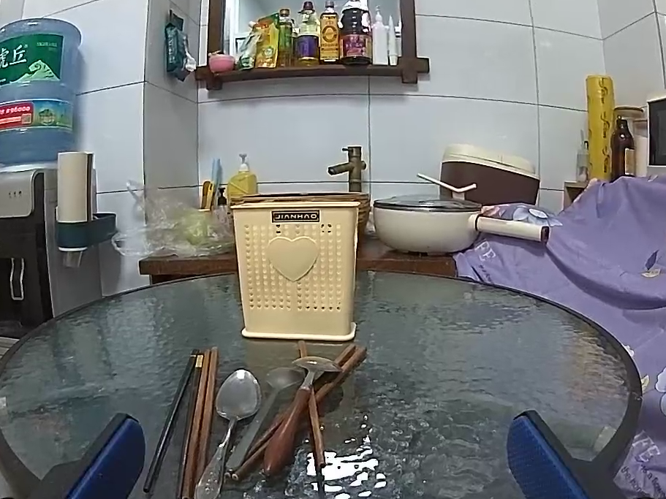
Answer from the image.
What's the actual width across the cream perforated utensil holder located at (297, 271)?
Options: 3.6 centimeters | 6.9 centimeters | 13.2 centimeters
13.2 centimeters

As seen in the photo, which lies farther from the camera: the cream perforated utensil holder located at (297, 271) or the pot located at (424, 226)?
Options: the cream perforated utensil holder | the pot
the pot

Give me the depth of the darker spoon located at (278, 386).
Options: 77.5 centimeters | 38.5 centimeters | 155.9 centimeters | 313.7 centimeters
38.5 centimeters

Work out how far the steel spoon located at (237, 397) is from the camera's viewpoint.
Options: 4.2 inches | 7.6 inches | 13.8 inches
13.8 inches

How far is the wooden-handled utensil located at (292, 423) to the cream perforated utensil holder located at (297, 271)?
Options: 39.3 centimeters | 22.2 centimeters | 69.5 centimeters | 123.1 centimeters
22.2 centimeters

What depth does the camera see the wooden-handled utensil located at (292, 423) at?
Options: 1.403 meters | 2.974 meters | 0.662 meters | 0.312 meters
0.312 meters

